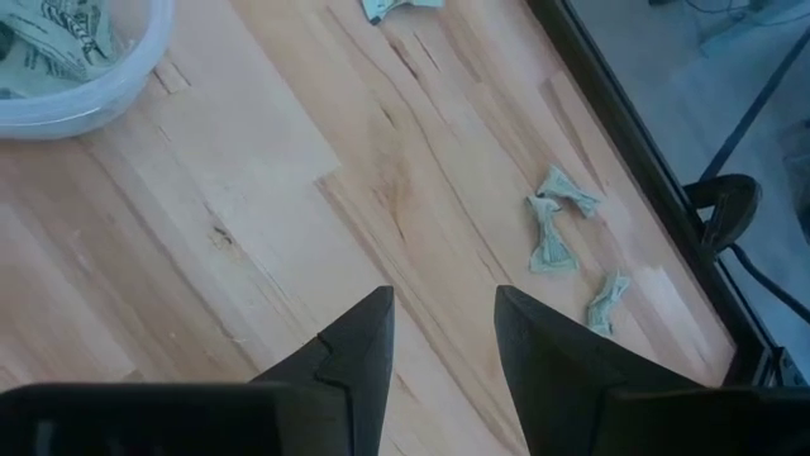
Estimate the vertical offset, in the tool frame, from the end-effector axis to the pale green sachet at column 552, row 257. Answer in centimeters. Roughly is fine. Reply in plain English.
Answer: For the arm to point straight at the pale green sachet at column 552, row 257, its up/down shift in the gripper's frame is 6 centimeters down.
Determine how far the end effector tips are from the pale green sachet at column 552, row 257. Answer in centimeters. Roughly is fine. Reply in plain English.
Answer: The gap between the jaw tips and the pale green sachet at column 552, row 257 is about 19 centimeters.
